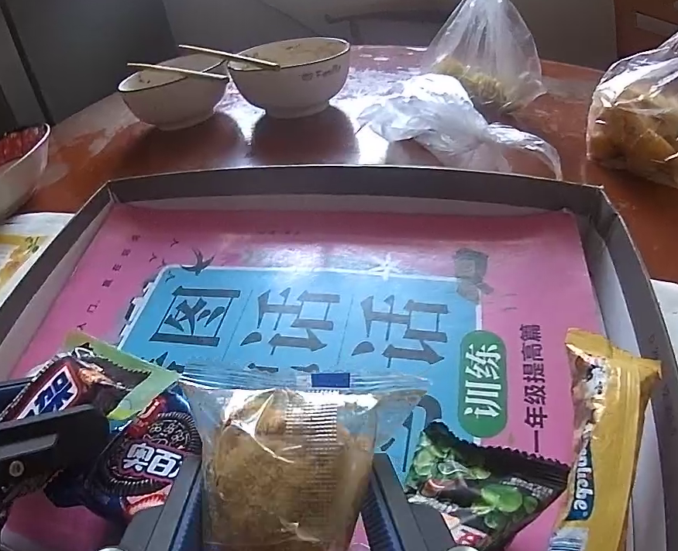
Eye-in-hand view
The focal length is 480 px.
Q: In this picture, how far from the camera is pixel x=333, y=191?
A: Close to 268 mm.
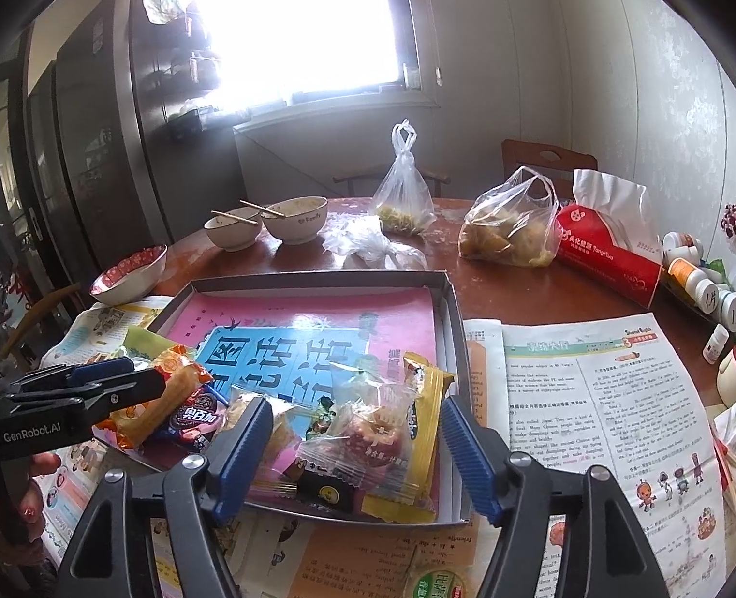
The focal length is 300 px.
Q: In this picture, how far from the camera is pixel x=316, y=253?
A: Close to 446 mm.
